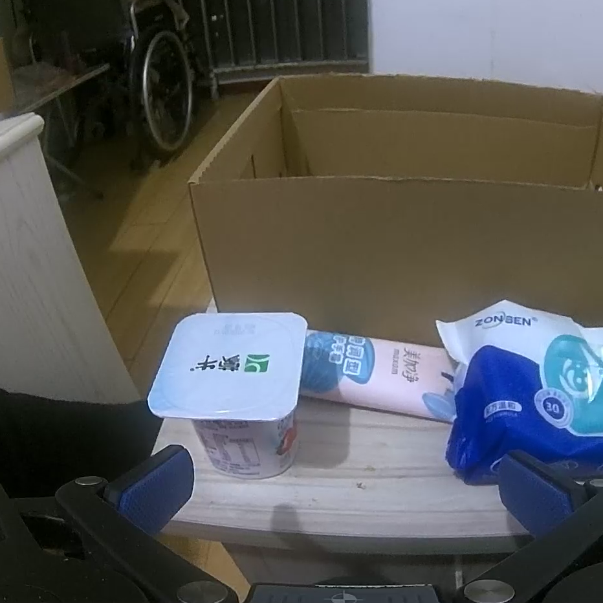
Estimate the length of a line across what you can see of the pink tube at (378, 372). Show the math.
Physical span ≈ 4.1 cm
Opposite edges: (373, 410), (384, 339)
Apparent span = √((384 − 373)² + (410 − 339)²) = 72 px
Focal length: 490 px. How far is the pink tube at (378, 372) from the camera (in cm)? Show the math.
Distance from the camera = focal length × physical span ÷ apparent span = 490 × 4.1 ÷ 72 = 27.9 cm
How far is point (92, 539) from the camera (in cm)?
6.9
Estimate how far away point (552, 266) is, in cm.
23.6
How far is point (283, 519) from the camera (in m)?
0.216
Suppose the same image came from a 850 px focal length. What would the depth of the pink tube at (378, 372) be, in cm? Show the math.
Distance from the camera = focal length × physical span ÷ apparent span = 850 × 4.1 ÷ 72 = 48.4 cm
